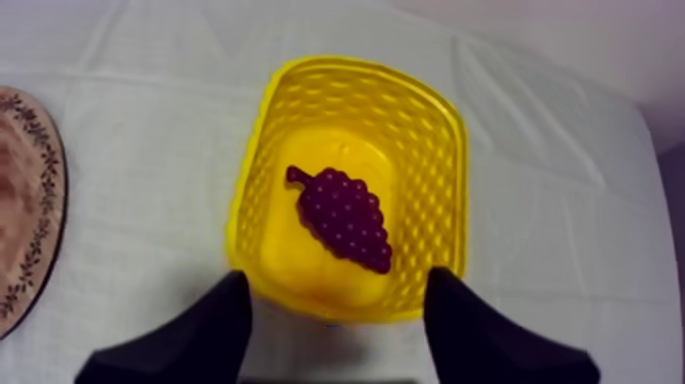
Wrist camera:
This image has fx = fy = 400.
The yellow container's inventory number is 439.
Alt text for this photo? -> A toy-like bunch of purple grapes lies in a yellow basket on a white cloth, with part of a patterned plate at the left.
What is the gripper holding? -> The gripper doesn't appear to be holding anything, as its jaws are open.
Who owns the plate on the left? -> I can't tell from the photo who owns it.
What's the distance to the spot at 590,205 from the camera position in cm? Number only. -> 48.0
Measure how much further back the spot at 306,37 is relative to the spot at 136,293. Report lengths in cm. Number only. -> 14.0
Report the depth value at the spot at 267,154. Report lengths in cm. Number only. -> 34.6
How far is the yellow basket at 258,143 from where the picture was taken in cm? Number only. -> 29.5
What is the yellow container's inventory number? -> Its inventory number is 439.
